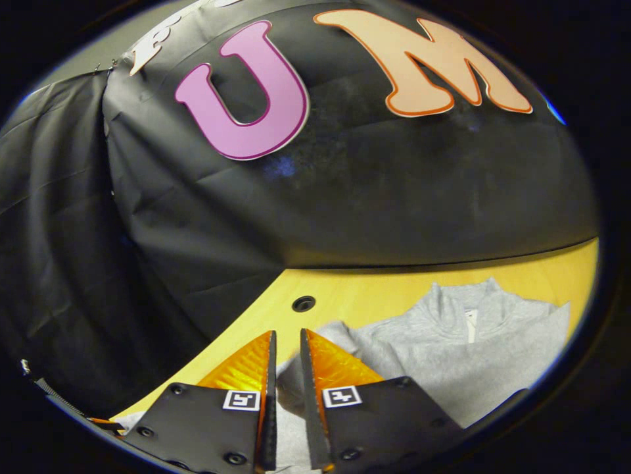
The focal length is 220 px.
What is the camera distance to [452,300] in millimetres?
288

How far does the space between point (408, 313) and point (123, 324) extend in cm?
78.3

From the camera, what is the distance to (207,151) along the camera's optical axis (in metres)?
0.36

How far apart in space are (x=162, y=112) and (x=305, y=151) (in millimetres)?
377

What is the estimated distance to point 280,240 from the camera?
18.29 inches

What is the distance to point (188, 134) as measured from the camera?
13.56 inches

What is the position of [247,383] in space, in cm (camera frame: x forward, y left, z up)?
(6.5, 2.6, -7.0)

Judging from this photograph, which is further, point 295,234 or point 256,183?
point 295,234

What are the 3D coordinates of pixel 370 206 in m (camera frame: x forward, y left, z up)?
(0.368, -0.100, 0.062)

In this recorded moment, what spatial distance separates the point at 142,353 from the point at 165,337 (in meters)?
0.12

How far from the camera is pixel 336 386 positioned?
0.07 metres

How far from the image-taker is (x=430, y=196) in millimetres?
319

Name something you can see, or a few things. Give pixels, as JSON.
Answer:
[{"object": "collar", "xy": [463, 305]}]

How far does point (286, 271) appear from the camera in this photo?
0.57 meters

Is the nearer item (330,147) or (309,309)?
(330,147)

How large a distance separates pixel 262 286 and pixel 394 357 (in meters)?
0.39

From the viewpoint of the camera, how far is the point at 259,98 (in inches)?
11.29

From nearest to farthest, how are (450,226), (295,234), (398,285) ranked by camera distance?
(450,226) → (398,285) → (295,234)
